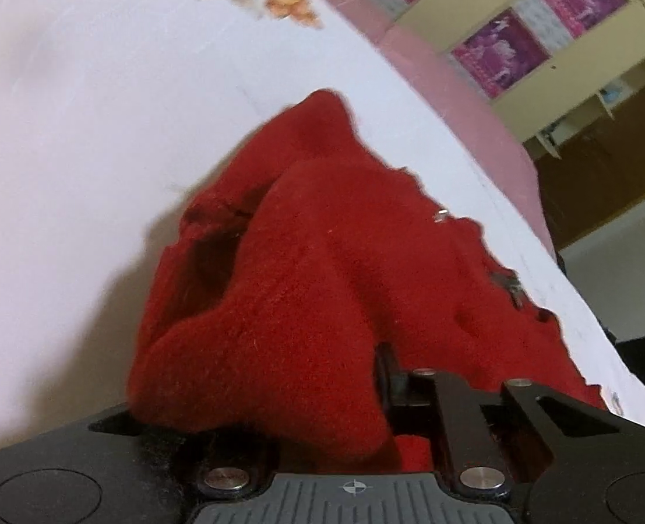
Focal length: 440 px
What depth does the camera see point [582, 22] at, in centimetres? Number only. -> 189.6
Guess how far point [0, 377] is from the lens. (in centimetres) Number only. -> 9.1
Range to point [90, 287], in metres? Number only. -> 0.124
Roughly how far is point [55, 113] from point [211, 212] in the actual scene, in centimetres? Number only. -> 7.8
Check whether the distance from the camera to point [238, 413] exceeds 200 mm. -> no
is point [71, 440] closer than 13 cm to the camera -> yes
